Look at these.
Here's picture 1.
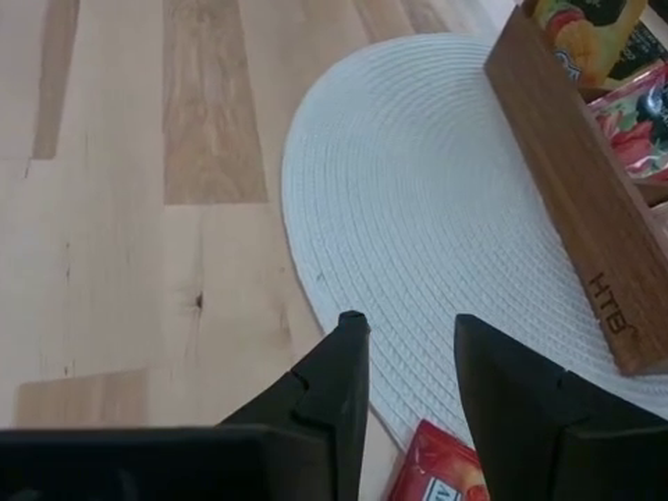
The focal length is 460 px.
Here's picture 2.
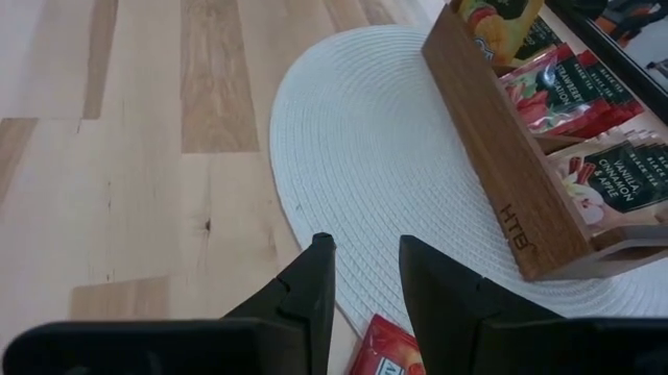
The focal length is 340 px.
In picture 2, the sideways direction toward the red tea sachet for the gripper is right.
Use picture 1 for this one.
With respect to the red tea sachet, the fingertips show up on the left side of the frame.
